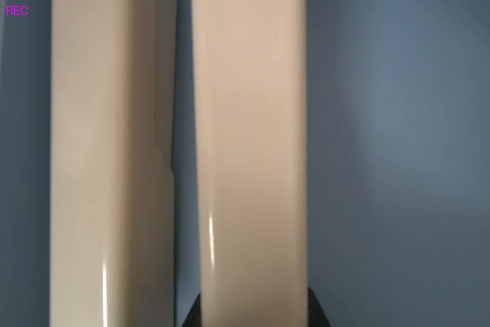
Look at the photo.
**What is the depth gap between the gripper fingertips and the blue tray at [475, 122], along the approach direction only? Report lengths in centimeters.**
2.4

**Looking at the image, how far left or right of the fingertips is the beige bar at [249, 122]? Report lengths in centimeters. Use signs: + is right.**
-0.4

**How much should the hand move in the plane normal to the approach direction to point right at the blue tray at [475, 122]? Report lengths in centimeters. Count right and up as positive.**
7.0, 5.5

